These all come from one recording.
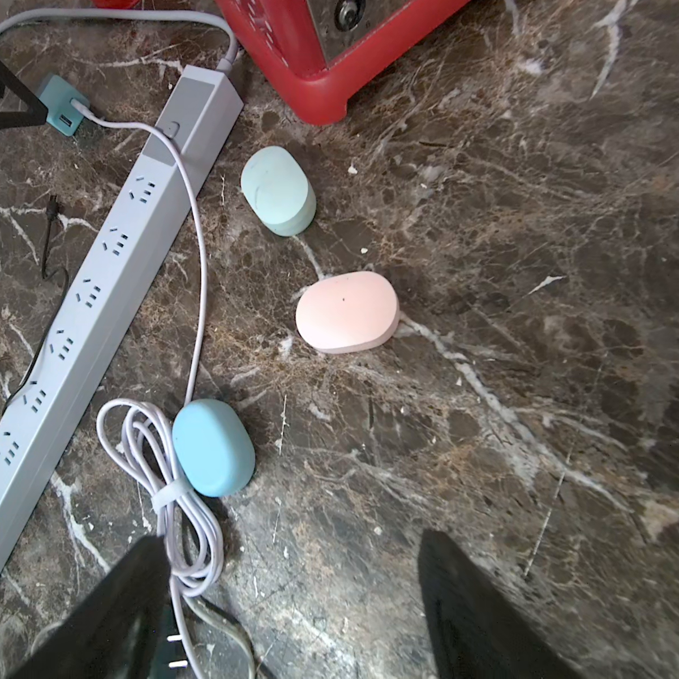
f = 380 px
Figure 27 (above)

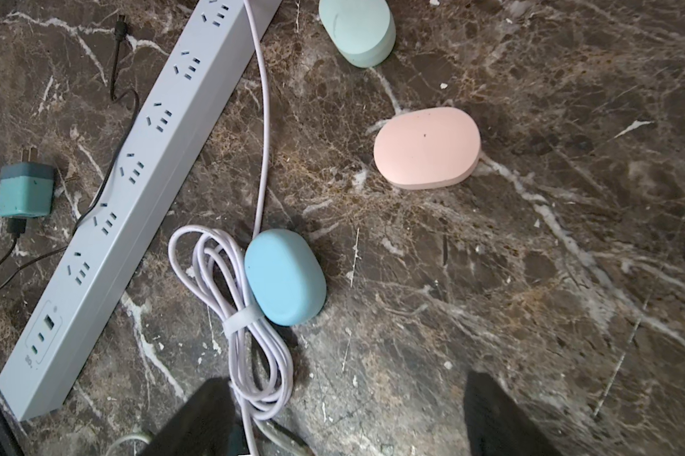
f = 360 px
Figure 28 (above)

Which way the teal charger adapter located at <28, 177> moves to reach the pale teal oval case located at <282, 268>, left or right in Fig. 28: right.
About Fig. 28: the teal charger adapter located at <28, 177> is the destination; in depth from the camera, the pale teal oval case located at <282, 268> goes farther
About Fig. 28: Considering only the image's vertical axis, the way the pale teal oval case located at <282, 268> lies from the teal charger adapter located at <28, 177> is down.
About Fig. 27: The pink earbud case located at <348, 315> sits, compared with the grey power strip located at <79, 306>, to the right in the photo.
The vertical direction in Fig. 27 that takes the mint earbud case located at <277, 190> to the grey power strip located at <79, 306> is down.
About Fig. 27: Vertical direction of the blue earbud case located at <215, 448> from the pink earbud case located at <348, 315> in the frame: down
